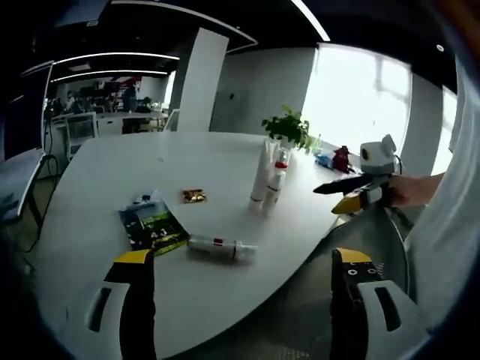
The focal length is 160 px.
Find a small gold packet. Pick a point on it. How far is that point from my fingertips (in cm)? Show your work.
Where the fingertips would meet: pixel (240, 241), depth ≈ 12.4 cm
Small gold packet: pixel (193, 196), depth ≈ 40.9 cm
Forward = object depth - fingertip depth = 40.9 - 12.4 = 28.5 cm
Right of the fingertips ≈ -12.9 cm
Down from the fingertips ≈ -0.6 cm
Distance = √(forward² + right² + down²) = √(28.5² + (-12.9)² + (-0.6)²) = 31.3 cm
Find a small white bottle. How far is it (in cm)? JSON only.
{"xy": [271, 191], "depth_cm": 36.7}
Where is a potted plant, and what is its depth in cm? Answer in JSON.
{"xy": [289, 129], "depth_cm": 107.0}
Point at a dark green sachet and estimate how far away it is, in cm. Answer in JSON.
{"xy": [151, 227], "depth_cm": 27.0}
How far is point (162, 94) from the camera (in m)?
5.136
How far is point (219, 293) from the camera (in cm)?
19.2
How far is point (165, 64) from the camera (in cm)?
417.8
